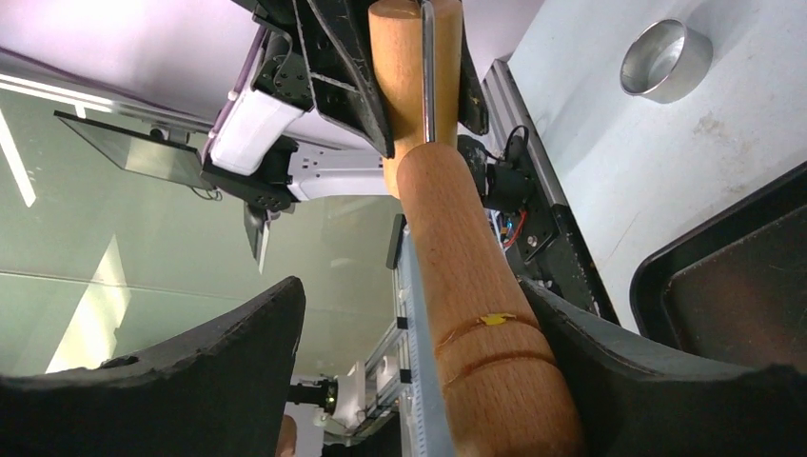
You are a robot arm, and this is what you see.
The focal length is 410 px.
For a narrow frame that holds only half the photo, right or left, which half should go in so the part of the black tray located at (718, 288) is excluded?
left

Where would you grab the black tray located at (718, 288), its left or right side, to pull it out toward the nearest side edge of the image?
right

